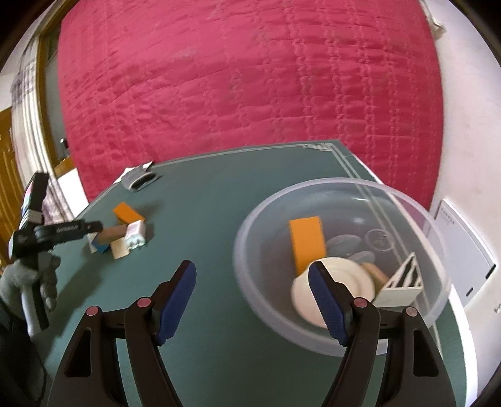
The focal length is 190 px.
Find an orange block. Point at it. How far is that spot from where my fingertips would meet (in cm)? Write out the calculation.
Where the fingertips would meet: at (252, 265), depth ≈ 12.9 cm
Orange block: at (307, 241), depth ≈ 17.6 cm
Forward = object depth - fingertip depth = 17.6 - 12.9 = 4.7 cm
Right of the fingertips ≈ 5.2 cm
Down from the fingertips ≈ -0.9 cm
Straight-line distance = √(forward² + right² + down²) = √(4.7² + 5.2² + (-0.9)²) = 7.1 cm
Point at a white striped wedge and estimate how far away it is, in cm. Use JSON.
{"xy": [403, 281], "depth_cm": 11.0}
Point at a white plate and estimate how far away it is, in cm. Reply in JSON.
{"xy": [357, 277], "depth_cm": 13.6}
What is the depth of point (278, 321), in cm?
11.0
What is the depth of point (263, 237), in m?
0.210
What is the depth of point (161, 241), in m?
0.259
